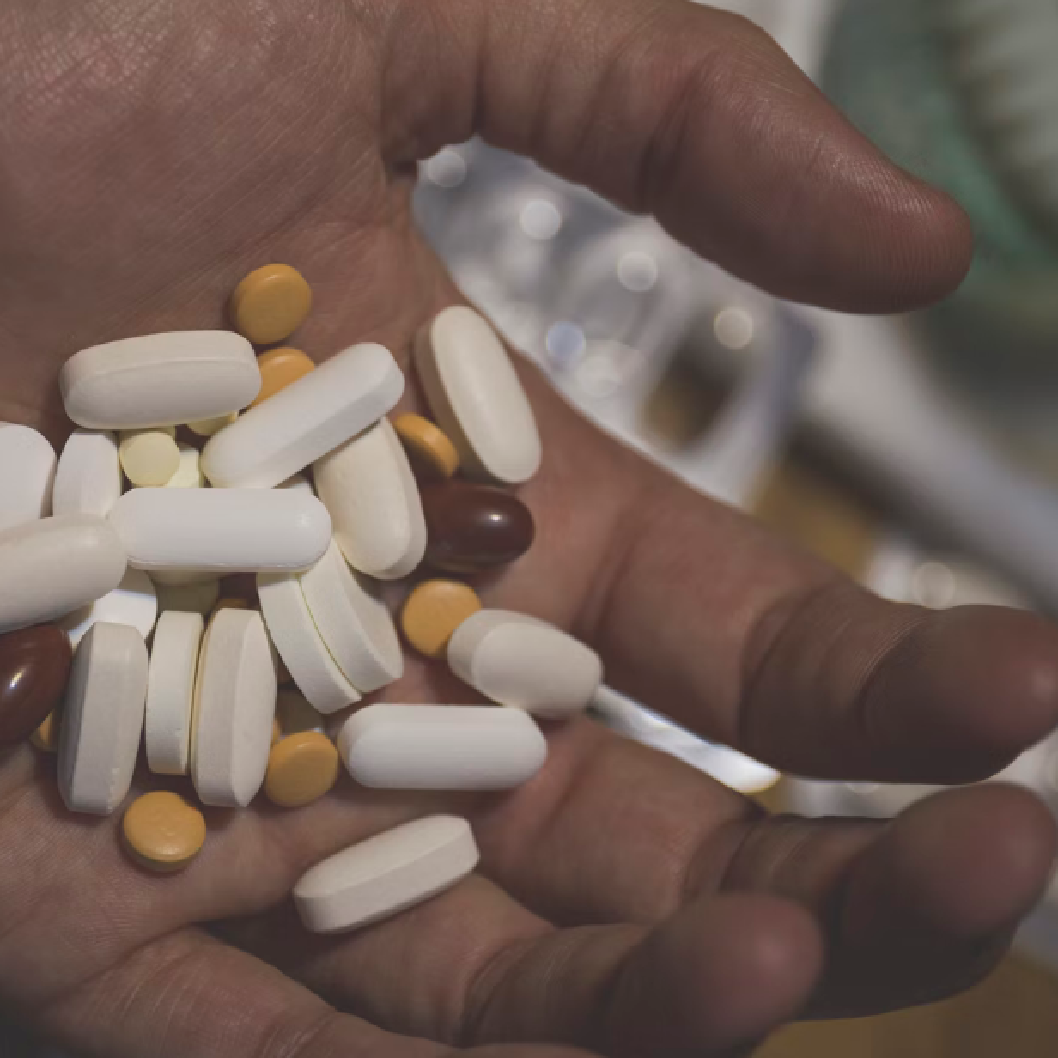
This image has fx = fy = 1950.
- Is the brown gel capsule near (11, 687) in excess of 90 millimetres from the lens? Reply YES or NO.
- YES
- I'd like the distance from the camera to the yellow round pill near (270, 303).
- I'd estimate 191 millimetres.
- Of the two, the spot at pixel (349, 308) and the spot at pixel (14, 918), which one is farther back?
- I'd go with the spot at pixel (349, 308).
